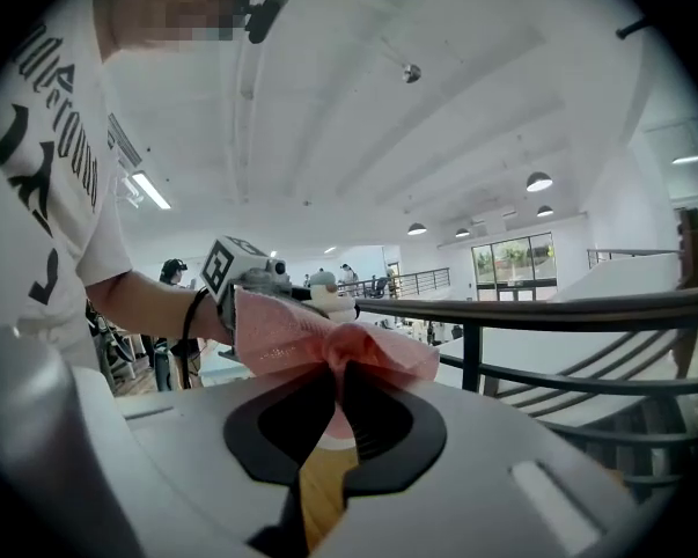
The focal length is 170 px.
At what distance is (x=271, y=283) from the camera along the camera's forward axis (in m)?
0.215

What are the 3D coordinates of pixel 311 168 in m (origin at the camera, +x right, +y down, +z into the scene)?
(-0.785, -2.382, 3.353)

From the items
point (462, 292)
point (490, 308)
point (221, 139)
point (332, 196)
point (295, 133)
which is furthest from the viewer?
point (462, 292)

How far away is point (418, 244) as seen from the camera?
627.1 cm

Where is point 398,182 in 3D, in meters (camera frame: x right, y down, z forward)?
(1.367, -2.632, 4.340)

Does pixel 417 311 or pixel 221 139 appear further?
pixel 221 139

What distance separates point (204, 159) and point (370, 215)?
4.518m

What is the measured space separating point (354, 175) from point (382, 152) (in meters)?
0.907

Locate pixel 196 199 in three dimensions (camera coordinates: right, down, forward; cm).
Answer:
(-340.7, -178.2, 294.4)

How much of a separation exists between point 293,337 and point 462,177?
5.727 m

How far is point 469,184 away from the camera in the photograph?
4.098m

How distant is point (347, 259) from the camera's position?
5848 mm

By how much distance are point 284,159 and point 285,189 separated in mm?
1068

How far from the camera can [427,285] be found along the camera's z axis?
252.56 inches

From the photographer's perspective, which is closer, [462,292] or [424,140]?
[424,140]

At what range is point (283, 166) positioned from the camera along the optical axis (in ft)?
9.998

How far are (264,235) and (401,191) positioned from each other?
153.90 inches

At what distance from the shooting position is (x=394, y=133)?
2.656 m

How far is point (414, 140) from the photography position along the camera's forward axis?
2.826 m

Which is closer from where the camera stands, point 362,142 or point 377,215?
point 362,142

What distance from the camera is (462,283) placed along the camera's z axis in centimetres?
647.1

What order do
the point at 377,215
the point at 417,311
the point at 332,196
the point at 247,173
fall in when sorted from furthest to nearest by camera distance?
the point at 377,215
the point at 332,196
the point at 247,173
the point at 417,311

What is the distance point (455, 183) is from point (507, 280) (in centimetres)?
399.0
